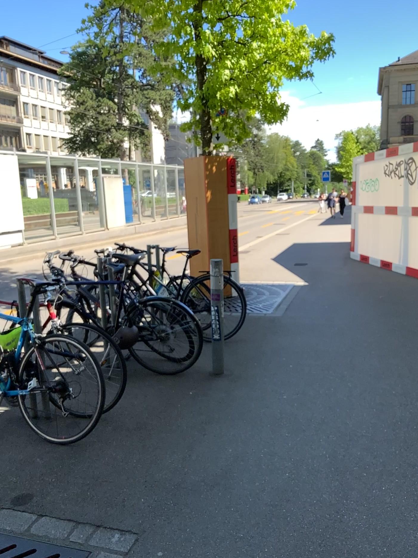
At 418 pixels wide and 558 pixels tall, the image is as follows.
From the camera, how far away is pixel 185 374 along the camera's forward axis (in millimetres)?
4021

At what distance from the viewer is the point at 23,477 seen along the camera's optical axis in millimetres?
2606

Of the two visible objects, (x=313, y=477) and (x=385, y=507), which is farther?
(x=313, y=477)

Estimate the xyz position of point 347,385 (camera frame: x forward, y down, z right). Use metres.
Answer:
(3.59, 0.79, 1.03)

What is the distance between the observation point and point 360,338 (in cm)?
471

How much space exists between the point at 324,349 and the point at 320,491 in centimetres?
220

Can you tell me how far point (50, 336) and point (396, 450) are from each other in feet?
7.11

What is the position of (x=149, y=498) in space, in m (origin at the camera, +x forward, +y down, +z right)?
(2.36, 1.07, -0.29)

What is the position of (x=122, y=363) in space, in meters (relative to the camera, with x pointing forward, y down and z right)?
(3.21, 0.56, -0.58)

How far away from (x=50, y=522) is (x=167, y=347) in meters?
1.86

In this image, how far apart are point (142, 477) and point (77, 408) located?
107cm

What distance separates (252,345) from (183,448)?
203cm

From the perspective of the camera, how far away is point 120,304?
3916 millimetres

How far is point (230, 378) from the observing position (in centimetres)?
386

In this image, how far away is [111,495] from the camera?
2397 mm

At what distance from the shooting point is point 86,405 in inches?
136

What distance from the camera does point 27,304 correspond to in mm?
3211

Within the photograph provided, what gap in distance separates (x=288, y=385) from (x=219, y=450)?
1.06m

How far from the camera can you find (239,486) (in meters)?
2.41
